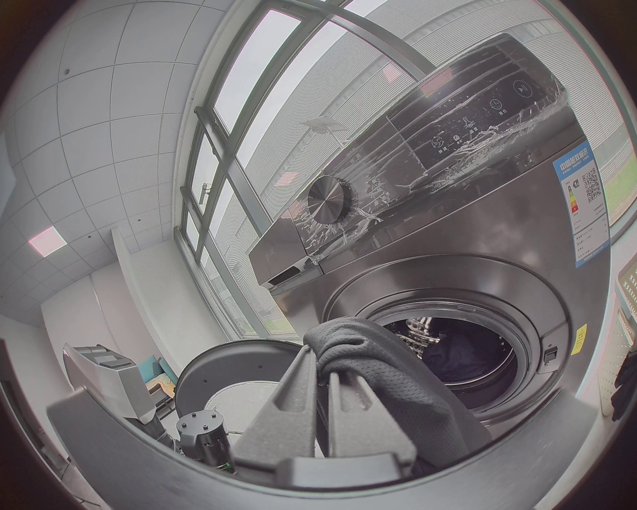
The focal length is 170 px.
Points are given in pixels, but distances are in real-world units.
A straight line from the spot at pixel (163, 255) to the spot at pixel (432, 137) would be 458.8 centimetres long.
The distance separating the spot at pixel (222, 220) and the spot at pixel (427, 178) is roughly 234.4 centimetres.
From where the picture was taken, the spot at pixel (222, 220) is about 202.0 centimetres away.
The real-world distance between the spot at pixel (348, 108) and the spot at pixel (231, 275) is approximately 243.5 centimetres.
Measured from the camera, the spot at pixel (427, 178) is 13.3 centimetres away.
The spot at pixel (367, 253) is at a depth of 21.1 centimetres.
